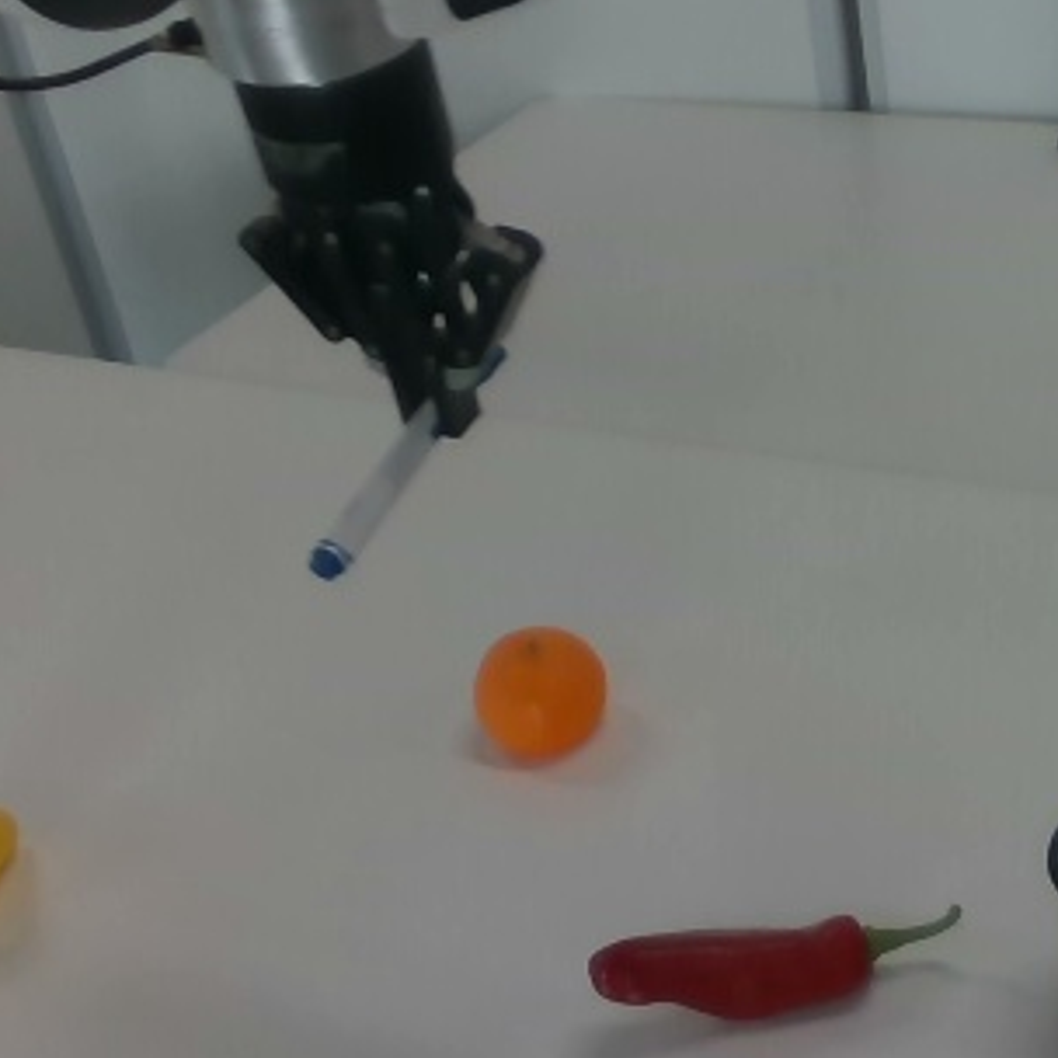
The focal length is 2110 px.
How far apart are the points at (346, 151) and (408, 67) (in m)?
0.039
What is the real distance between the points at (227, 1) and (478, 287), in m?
0.145
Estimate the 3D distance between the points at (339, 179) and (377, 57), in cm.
5.2
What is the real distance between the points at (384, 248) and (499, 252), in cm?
4.5
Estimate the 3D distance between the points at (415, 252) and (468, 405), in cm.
8.1
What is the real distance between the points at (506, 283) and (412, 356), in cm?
9.0
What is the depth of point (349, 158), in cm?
78.2
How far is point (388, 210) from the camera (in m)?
0.821
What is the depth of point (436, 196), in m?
0.811
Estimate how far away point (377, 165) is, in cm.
78.8
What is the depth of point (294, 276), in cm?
86.8
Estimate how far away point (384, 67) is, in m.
0.783
